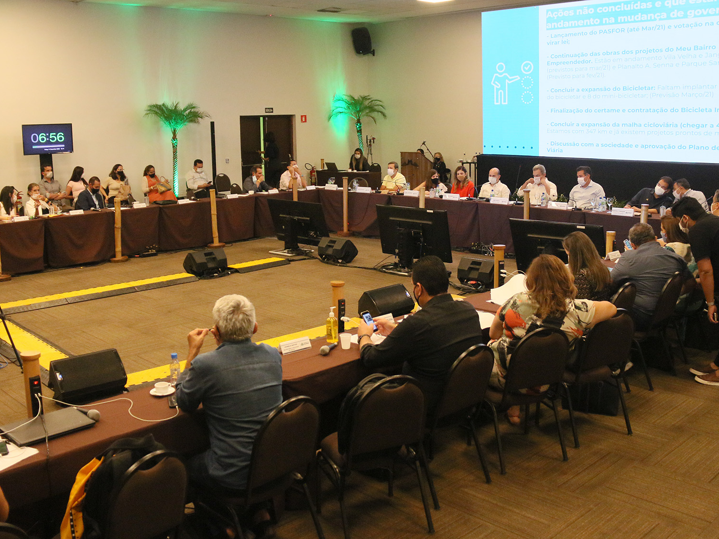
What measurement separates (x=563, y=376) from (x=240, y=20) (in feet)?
41.0

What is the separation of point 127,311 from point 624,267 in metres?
4.91

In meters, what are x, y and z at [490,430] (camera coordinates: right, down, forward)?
(0.80, 0.99, 4.42)

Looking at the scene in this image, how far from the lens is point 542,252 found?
600 cm

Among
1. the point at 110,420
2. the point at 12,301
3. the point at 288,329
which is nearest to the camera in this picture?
the point at 110,420

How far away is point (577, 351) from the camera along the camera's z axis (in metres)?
4.25

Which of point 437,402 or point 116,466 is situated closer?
point 116,466

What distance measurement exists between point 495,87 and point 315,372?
11.8 m

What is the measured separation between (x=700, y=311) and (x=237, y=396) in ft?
14.1

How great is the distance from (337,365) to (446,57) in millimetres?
13068

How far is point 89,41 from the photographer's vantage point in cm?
1272

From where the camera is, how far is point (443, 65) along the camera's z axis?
1564 cm

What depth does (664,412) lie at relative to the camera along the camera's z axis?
4.66m

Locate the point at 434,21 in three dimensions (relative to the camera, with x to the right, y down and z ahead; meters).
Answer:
(1.63, -5.36, 15.61)

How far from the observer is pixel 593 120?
12429 mm

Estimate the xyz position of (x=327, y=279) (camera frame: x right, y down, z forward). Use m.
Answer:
(-0.39, 0.12, 8.70)

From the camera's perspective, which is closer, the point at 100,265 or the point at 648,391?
the point at 648,391

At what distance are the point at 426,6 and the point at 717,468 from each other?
40.0 ft

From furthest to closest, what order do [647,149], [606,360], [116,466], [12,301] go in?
1. [647,149]
2. [12,301]
3. [606,360]
4. [116,466]

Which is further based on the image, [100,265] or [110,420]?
[100,265]

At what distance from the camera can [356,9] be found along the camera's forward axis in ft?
47.4

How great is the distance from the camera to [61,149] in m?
12.2

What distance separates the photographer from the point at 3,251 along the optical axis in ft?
29.5
